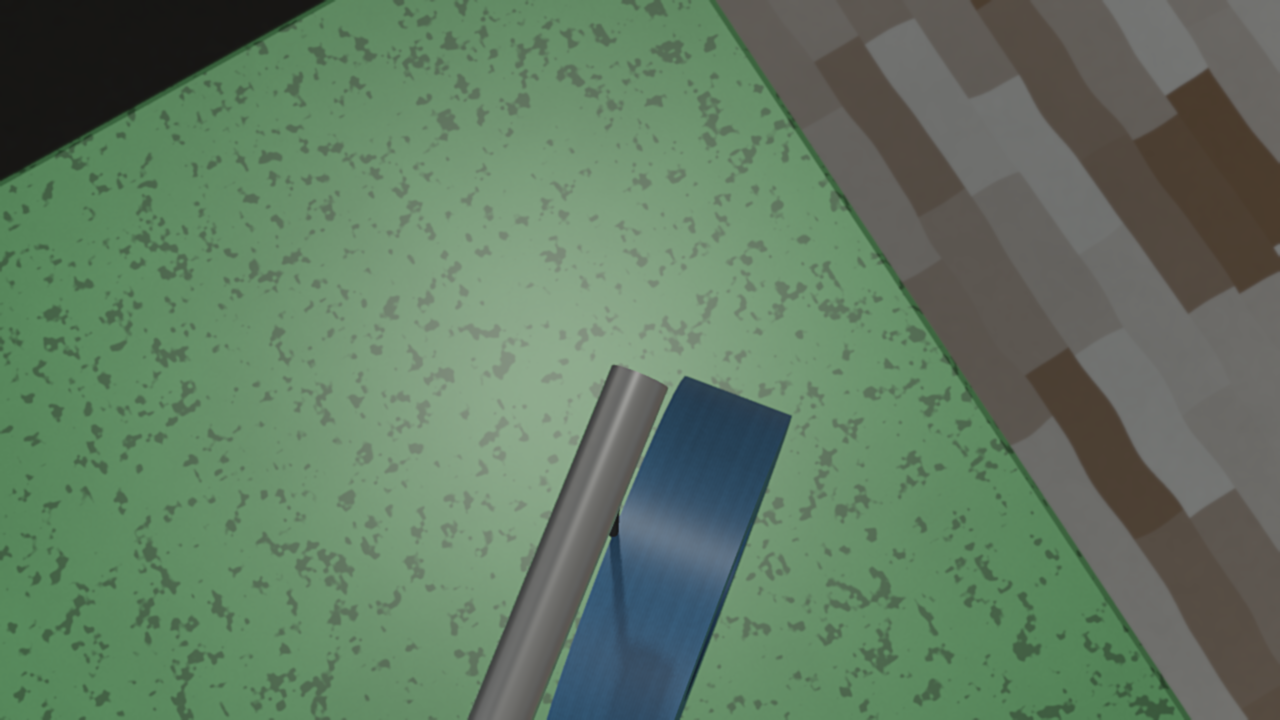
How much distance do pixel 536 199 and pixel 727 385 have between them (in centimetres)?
6.5

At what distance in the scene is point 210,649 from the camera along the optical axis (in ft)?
1.996

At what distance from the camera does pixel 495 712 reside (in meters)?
0.337

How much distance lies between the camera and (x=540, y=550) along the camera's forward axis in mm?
341

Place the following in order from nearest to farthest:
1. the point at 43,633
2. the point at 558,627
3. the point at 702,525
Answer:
the point at 558,627, the point at 702,525, the point at 43,633

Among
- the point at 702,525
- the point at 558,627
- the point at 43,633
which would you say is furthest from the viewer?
the point at 43,633

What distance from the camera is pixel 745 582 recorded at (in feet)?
2.016

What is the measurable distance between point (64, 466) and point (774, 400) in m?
0.167

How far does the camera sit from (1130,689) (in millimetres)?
610

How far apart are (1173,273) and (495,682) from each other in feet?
3.329

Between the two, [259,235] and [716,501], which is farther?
[259,235]

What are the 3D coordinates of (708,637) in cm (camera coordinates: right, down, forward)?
(1.2, 4.8, 45.8)

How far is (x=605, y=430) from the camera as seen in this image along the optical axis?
34.2 centimetres

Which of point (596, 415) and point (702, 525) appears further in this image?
point (702, 525)

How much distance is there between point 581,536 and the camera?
1.114ft

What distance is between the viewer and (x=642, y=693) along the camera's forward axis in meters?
0.411

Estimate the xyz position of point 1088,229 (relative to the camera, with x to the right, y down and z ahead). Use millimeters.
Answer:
(223, -65, 1314)

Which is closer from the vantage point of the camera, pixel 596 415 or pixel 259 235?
pixel 596 415

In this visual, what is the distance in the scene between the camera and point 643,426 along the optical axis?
1.125 feet

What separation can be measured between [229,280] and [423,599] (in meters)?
0.090

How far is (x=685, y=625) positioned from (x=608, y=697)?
17 millimetres

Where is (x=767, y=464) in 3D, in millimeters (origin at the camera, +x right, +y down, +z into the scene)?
(20, 17, 420)

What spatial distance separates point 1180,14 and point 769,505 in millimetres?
793
